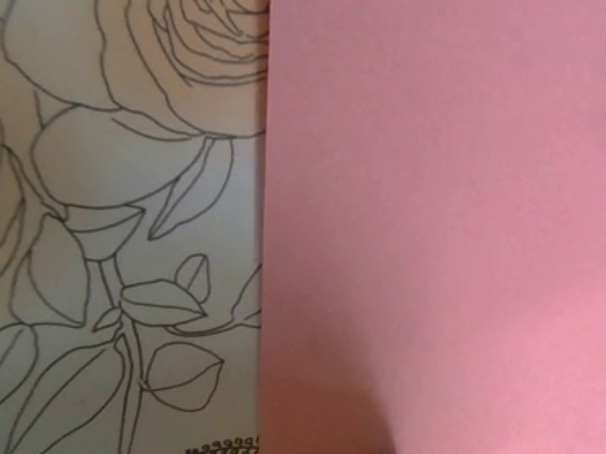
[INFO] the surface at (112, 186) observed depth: 7 centimetres
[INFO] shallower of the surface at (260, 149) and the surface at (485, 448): the surface at (260, 149)
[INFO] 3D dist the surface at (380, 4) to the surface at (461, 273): 4 centimetres
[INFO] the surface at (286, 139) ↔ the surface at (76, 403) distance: 4 centimetres
